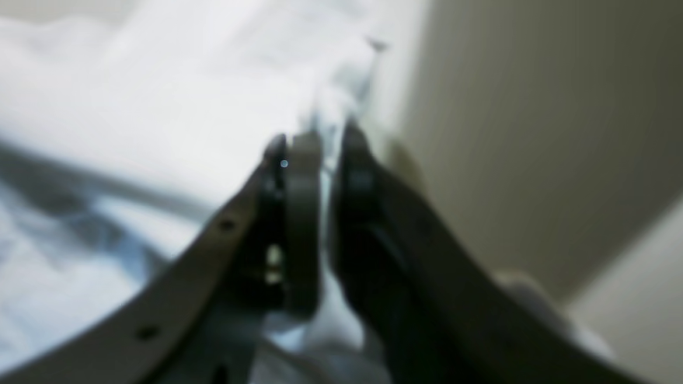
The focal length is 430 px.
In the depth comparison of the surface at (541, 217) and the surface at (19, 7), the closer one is the surface at (541, 217).
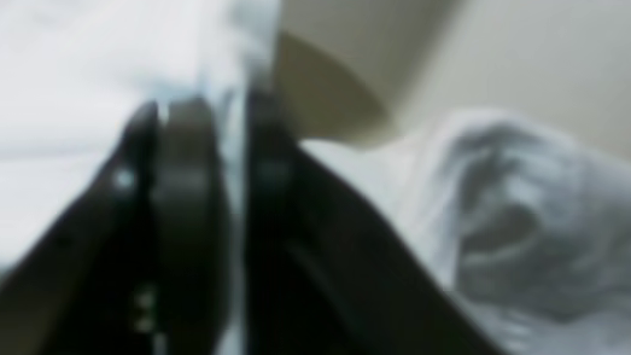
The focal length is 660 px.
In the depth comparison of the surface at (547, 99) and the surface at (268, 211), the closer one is the surface at (268, 211).
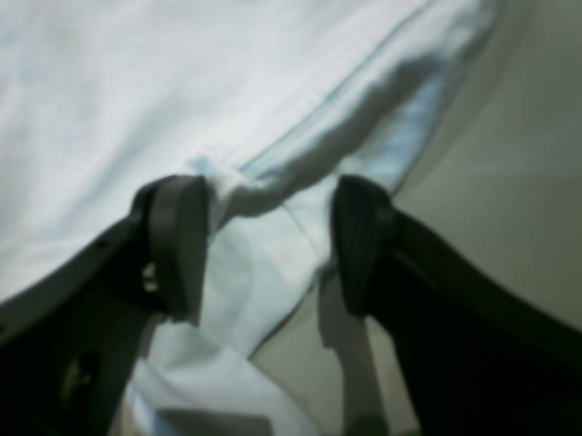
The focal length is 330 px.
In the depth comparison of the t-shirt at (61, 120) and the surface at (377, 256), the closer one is the surface at (377, 256).
